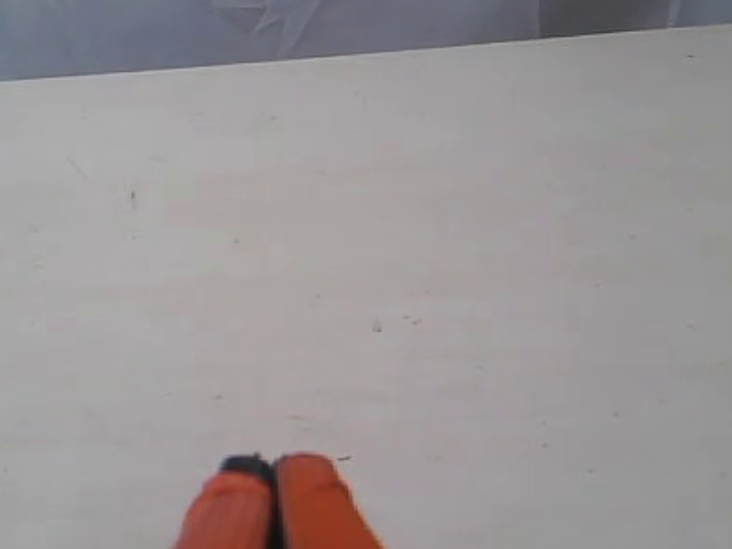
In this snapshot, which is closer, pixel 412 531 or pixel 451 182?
pixel 412 531

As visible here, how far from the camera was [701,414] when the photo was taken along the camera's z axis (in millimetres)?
372

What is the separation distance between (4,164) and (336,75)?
23.6 cm

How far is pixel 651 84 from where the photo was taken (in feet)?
2.029

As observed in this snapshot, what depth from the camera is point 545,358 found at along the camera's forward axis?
0.399 meters

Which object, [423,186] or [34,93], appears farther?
[34,93]

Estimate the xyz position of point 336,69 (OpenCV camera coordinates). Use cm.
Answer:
(-2.2, -14.7, 65.9)

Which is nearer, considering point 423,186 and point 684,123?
point 423,186

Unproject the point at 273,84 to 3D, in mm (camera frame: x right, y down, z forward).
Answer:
(-65, -134, 642)

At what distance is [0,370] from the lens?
398 millimetres

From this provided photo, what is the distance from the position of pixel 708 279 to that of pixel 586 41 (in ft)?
0.955

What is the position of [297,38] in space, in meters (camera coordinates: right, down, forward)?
(-0.059, -0.203, 0.783)

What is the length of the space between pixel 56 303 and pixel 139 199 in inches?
3.93

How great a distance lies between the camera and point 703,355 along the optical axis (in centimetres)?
40.0

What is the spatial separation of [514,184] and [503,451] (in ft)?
0.667

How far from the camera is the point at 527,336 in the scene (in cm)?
41.2

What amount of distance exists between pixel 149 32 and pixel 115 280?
39.2 cm

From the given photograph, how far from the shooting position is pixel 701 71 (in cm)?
63.2

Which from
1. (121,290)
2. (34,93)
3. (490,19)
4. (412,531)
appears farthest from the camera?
(490,19)

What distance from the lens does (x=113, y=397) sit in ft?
1.257

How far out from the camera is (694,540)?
1.061ft

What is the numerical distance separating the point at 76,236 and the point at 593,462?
29.1 cm

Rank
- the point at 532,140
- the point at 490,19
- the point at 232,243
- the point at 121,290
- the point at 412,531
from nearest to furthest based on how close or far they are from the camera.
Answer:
the point at 412,531, the point at 121,290, the point at 232,243, the point at 532,140, the point at 490,19
